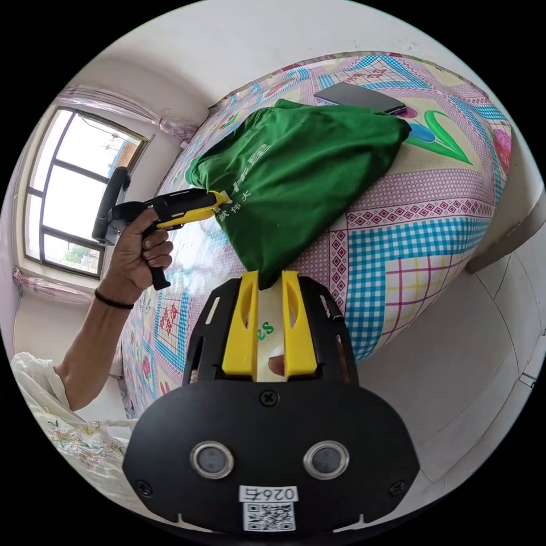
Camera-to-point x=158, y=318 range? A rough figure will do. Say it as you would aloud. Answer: Four hundred fifty-two millimetres.
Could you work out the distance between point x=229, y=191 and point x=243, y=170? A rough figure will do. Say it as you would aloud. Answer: Forty-eight millimetres.
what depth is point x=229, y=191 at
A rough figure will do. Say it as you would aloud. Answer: Two hundred sixty-one millimetres.
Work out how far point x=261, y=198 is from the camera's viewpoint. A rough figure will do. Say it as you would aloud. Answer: Two hundred twenty-one millimetres.
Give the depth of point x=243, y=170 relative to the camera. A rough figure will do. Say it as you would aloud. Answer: Two hundred fifty-five millimetres.
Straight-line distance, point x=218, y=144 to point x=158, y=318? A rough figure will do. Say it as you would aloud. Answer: Five hundred sixty-six millimetres.
